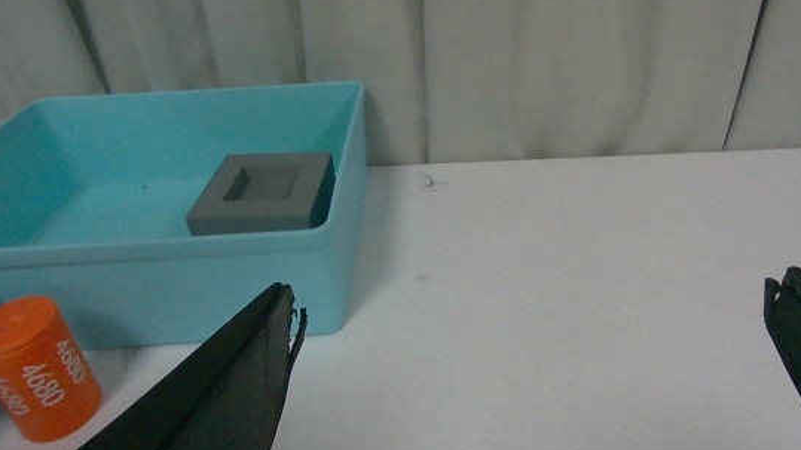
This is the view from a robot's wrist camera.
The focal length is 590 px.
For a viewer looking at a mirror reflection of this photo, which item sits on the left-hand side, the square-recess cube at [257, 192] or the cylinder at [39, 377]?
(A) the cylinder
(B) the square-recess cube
B

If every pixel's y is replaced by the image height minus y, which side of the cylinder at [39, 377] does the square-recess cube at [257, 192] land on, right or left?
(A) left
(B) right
B

